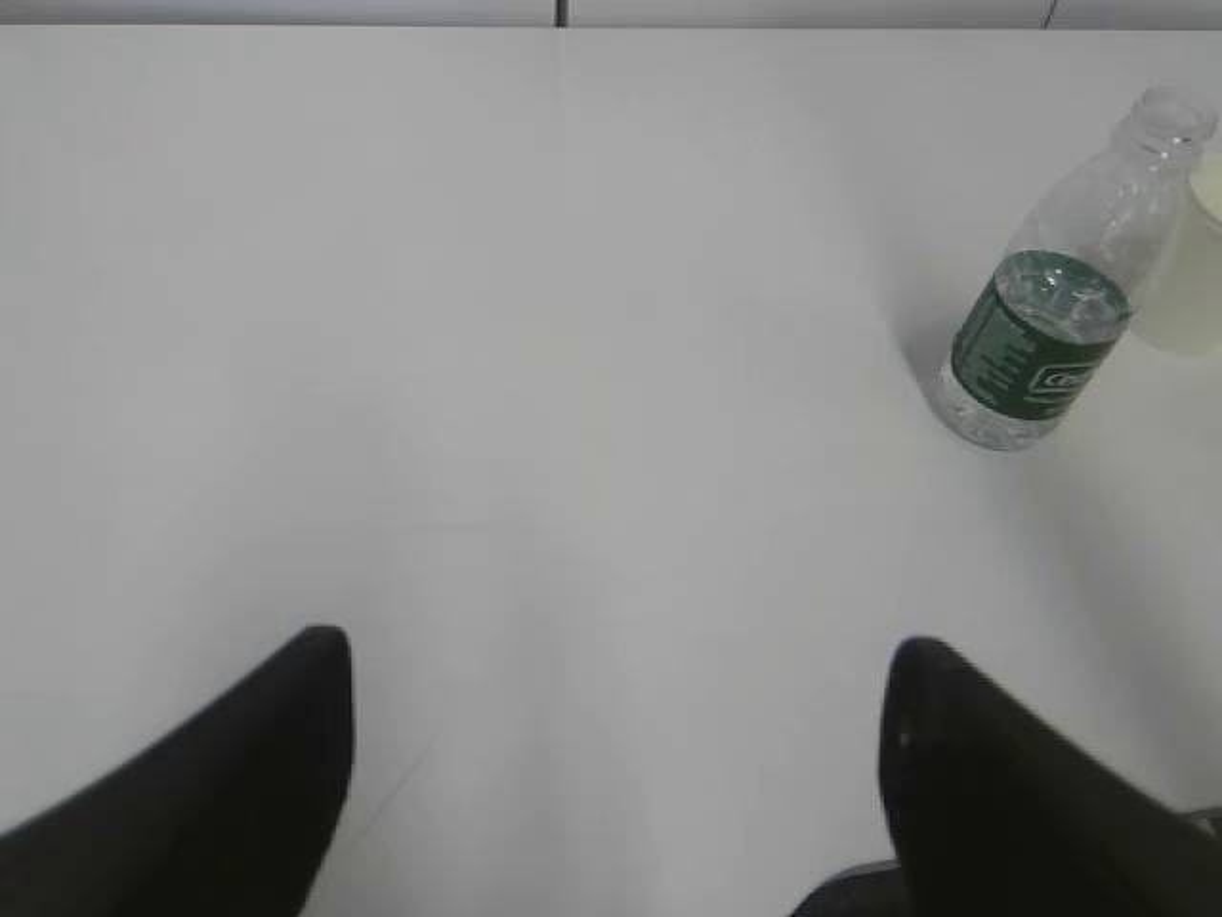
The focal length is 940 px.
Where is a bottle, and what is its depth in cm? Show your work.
Pixel: (1051, 314)
Opposite edges: (1017, 231), (1131, 297)
Apparent size = sqrt((1131 - 1017)^2 + (297 - 231)^2) = 132 px
True size ≈ 5.6 cm
Distance from the camera = focal length * true size / apparent size = 940 * 5.6 / 132 = 39.9 cm
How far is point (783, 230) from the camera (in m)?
0.547
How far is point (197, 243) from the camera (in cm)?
49.3
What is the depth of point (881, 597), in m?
0.392
